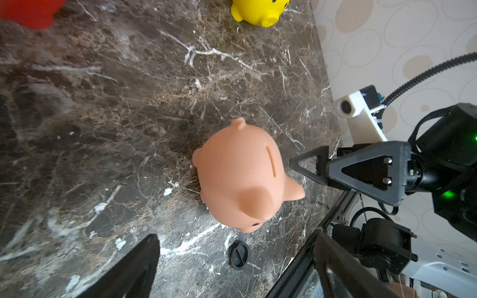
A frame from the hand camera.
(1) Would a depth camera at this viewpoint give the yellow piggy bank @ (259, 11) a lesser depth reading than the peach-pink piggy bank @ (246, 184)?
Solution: no
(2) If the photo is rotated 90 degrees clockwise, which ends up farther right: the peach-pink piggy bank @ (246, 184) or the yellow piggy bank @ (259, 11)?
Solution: the yellow piggy bank
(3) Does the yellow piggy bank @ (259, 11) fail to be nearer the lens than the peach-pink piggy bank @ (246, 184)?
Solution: yes
